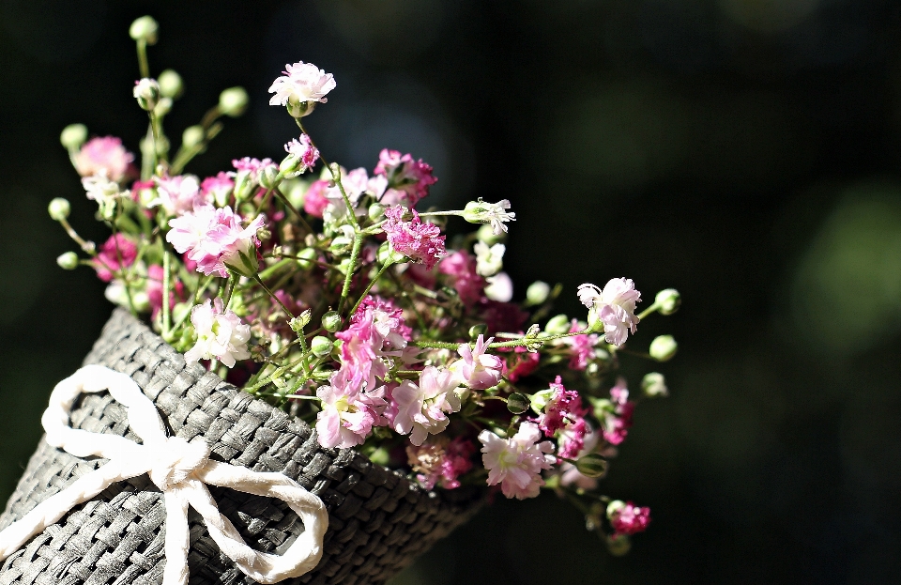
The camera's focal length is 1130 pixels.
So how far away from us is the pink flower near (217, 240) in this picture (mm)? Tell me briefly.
133 millimetres, roughly.

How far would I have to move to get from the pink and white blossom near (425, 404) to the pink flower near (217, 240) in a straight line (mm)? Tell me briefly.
Best guess: 32 millimetres.

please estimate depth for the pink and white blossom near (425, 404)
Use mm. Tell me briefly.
Its depth is about 138 millimetres.

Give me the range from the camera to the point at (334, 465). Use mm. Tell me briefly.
I'd say 138 millimetres.

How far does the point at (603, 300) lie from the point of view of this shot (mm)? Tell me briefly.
I'd say 140 millimetres.

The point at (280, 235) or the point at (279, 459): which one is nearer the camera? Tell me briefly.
That would be the point at (279, 459).

